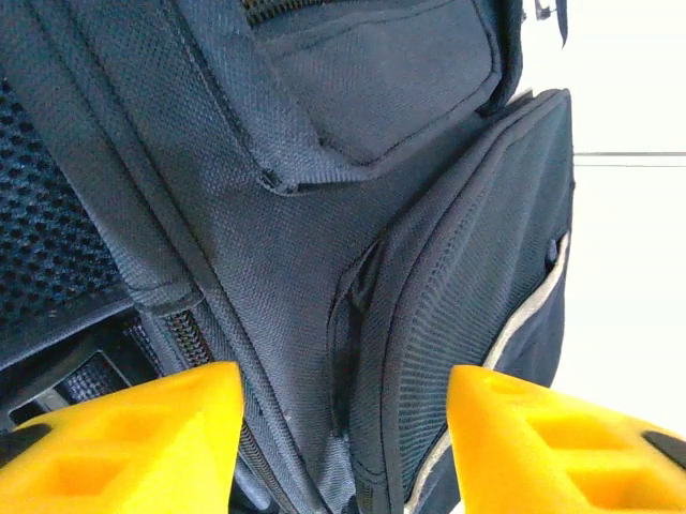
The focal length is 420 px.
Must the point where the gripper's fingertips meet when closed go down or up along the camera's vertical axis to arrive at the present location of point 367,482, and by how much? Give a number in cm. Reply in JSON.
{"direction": "down", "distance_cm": 4.5}

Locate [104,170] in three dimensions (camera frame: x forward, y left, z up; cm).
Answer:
(8.4, 4.8, 1.7)

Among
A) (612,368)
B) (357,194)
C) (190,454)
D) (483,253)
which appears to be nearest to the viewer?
(190,454)

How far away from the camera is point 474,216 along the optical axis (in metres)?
0.145

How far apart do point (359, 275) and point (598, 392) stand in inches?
25.64

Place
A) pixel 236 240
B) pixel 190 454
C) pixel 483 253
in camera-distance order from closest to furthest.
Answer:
pixel 190 454 → pixel 236 240 → pixel 483 253

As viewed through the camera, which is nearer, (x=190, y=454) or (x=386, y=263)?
(x=190, y=454)

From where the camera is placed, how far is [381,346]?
4.93 inches

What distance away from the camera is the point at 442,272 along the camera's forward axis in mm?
132

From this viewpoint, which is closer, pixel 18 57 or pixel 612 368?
pixel 18 57

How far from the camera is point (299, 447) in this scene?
0.129 meters

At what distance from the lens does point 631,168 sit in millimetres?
698

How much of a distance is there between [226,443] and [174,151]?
60mm

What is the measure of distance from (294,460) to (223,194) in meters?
0.086

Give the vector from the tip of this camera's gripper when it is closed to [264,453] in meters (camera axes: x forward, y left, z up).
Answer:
(0.033, 0.025, -0.031)

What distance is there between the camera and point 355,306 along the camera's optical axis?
13.0 centimetres

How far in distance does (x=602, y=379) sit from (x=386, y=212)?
2.127 feet

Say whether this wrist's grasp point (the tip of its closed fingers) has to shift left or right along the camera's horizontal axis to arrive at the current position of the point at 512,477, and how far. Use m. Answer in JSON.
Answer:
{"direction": "right", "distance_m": 0.024}

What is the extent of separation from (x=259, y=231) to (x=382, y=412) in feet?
0.217

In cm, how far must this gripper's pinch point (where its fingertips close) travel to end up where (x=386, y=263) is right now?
4.5

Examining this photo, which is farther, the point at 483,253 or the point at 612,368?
the point at 612,368

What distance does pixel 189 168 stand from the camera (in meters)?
0.088

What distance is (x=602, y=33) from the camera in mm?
502

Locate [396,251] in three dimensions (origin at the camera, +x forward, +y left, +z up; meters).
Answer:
(0.130, -0.017, 0.001)

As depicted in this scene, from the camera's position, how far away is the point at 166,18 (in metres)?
0.076

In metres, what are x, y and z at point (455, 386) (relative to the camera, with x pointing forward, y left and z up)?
(0.088, -0.024, -0.028)
